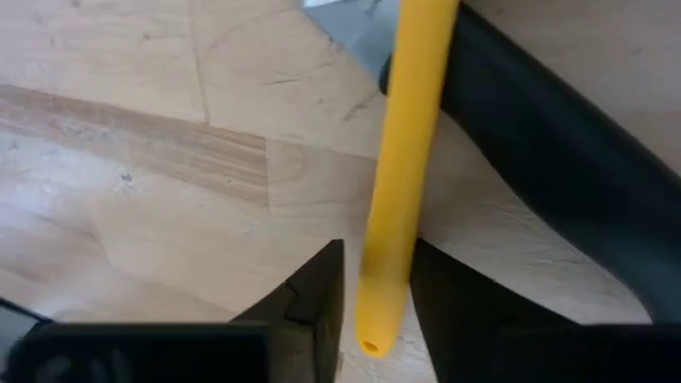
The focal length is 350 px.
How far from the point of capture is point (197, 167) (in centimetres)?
10.0

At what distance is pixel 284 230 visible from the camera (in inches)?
3.98

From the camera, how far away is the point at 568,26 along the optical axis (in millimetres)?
60

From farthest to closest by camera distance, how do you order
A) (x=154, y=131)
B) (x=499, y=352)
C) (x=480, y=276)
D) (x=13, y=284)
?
(x=13, y=284) > (x=154, y=131) > (x=480, y=276) > (x=499, y=352)

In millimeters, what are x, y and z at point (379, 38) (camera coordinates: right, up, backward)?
(7, 31, -68)

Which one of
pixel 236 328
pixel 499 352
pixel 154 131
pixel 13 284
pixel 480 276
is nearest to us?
pixel 236 328

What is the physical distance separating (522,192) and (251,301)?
9.6 cm

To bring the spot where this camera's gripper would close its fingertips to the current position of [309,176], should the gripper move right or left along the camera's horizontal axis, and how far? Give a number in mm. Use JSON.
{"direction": "left", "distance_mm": 19}

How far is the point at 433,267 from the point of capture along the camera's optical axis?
8.3 centimetres

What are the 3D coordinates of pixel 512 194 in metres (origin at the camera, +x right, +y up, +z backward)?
(0.037, 0.000, -0.075)

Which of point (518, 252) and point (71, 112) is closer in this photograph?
point (518, 252)

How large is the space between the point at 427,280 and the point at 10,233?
184mm

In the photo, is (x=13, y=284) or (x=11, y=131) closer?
(x=11, y=131)

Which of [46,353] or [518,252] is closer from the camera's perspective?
[46,353]

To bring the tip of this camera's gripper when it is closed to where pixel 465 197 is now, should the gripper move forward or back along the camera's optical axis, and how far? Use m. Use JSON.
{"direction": "back", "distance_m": 0.028}

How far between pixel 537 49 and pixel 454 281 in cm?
4.9

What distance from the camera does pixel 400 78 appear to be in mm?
64

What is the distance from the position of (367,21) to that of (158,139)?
0.231 feet

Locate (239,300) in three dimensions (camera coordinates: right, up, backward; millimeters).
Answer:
(-37, -39, -124)

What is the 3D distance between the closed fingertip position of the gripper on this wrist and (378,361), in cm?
4.0

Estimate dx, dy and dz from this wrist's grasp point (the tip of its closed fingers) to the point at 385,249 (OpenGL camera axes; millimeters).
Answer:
(0, 5, 30)

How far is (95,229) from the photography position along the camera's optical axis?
13.3 centimetres

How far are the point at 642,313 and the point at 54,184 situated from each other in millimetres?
189

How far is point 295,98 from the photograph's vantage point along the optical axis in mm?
81

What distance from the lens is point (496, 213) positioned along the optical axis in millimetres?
80

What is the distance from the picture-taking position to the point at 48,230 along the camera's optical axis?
0.143 metres

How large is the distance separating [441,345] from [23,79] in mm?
145
